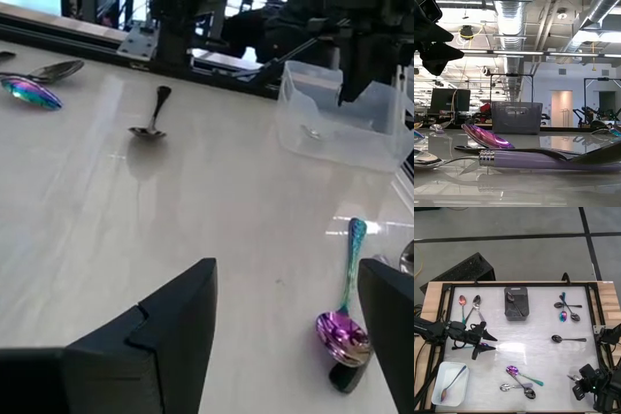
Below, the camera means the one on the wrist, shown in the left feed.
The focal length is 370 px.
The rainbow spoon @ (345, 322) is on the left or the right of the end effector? Right for the rainbow spoon @ (345, 322).
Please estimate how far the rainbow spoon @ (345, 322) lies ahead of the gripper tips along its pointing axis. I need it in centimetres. 14.0 centimetres more.
